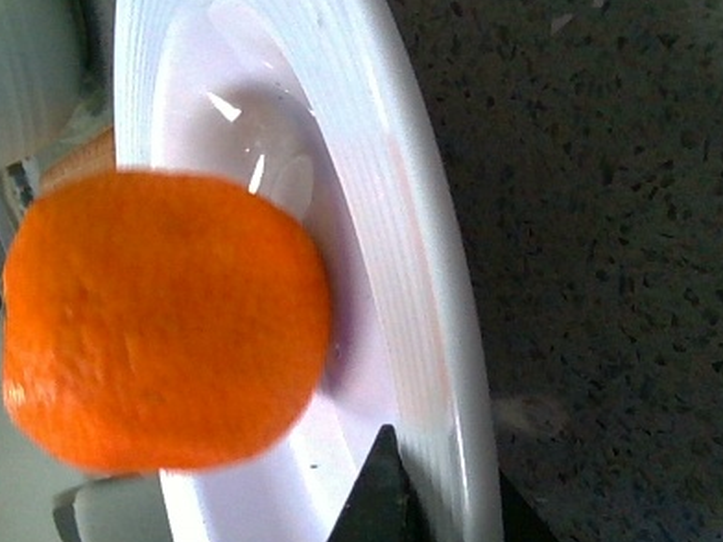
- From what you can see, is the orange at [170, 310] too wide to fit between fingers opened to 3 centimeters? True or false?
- true
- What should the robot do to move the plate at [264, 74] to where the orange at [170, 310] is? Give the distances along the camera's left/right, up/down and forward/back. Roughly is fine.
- left: 1 centimeter, then down: 5 centimeters, then back: 2 centimeters
